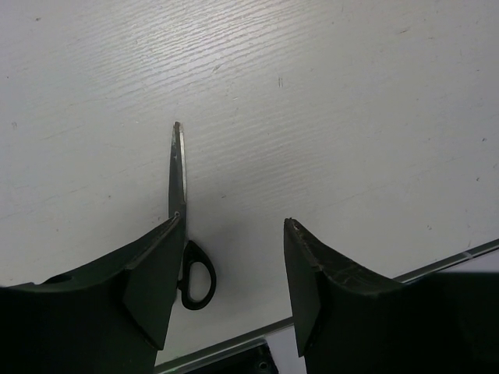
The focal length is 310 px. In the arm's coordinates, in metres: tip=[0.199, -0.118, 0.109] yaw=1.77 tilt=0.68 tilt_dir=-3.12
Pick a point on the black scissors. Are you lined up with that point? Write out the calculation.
Black scissors: at (177, 194)
Going straight down, the gripper lands at: (219, 184)
Offset right in the image ≈ -0.033 m
Offset up in the image ≈ -0.007 m
Image right, in the arm's axes = (cos(yaw), sin(yaw)) = (cos(1.77), sin(1.77)) = (-0.198, 0.980)
Image up, in the arm's axes = (-sin(yaw), cos(yaw)) = (-0.980, -0.198)
Move = offset right * image right + offset up * image up = -0.033 * (-0.198, 0.980) + (-0.007) * (-0.980, -0.198) = (0.013, -0.031) m
Goal = tip + move = (0.199, -0.118) + (0.013, -0.031) = (0.212, -0.149) m
Distance to move = sqrt(0.013^2 + (-0.031)^2) = 0.034 m
Lined up (within 0.02 m)? 0.034 >= 0.02, so no
